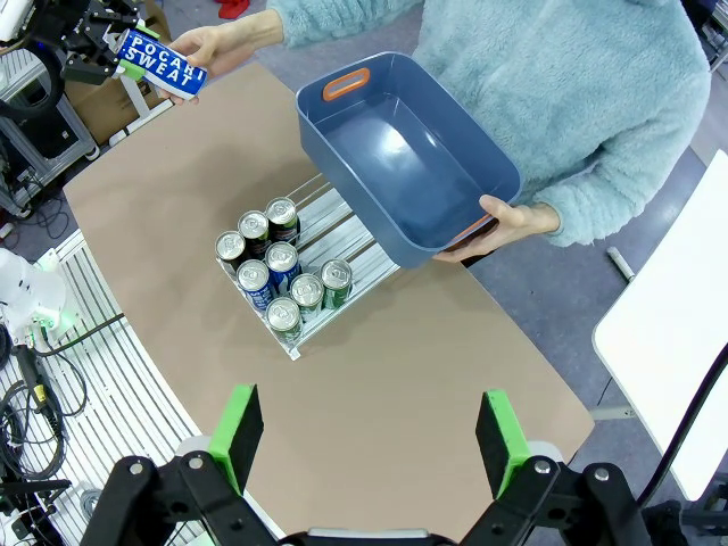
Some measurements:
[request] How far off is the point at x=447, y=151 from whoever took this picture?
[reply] The depth is 59.9 cm.
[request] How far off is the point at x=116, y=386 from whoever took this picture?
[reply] The depth is 79.8 cm.
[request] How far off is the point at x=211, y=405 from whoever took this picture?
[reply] The depth is 68.8 cm.
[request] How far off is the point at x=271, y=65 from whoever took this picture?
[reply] The depth is 199.7 cm.
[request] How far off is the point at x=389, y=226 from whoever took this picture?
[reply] The depth is 48.5 cm.
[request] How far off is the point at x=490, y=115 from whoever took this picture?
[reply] The depth is 60.9 cm.
